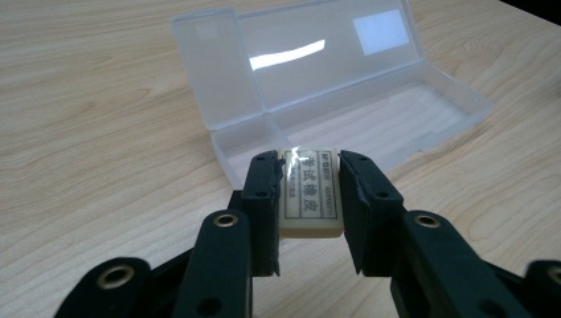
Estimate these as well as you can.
Q1. Is the point at (x=478, y=207) or is the point at (x=146, y=239) the farther one from the camera?
A1. point at (x=478, y=207)

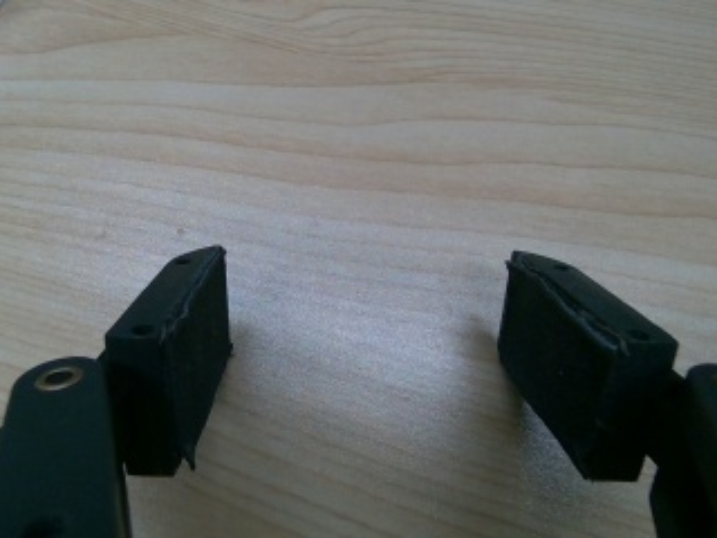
Q2. Is the point at (x=299, y=229) or is the point at (x=388, y=444) the farther one from the camera?
A2. point at (x=299, y=229)

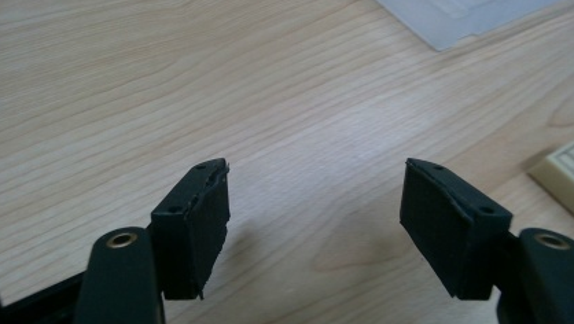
Q3. Is the point at (x=333, y=33) or is the point at (x=504, y=170) the farther one from the camera?
A3. point at (x=333, y=33)

